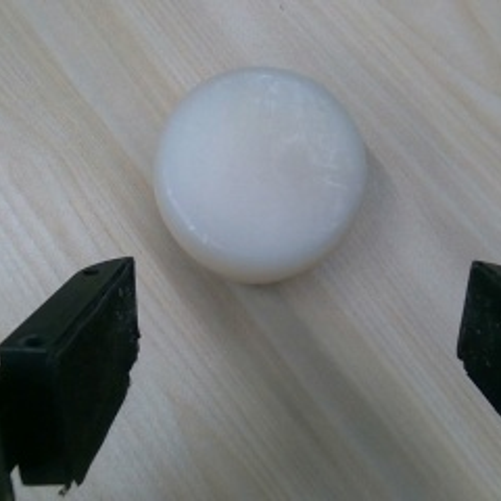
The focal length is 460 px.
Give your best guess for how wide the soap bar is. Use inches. Approx. 2.5 in.
